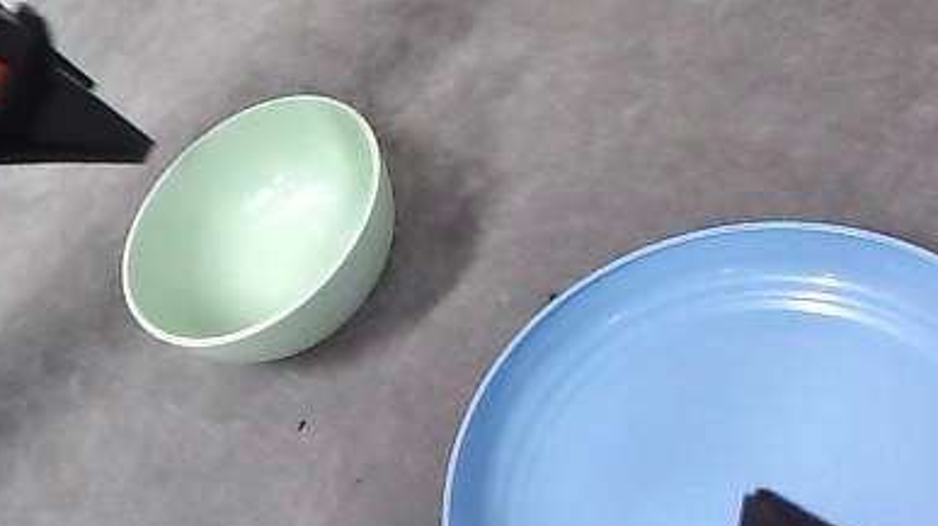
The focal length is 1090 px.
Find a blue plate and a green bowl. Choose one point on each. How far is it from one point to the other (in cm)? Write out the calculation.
Blue plate: at (682, 464), depth ≈ 37.3 cm
Green bowl: at (262, 229), depth ≈ 55.0 cm
Difference in the image plane ≈ 17.7 cm
Depth difference = 55.0 - 37.3 = 17.7 cm
Total distance = sqrt(difference in the image plane^2 + depth difference^2) = sqrt(17.7^2 + 17.7^2) = 25.0 cm
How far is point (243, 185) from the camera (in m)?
0.56
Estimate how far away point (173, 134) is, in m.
0.64
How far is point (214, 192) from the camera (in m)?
0.56
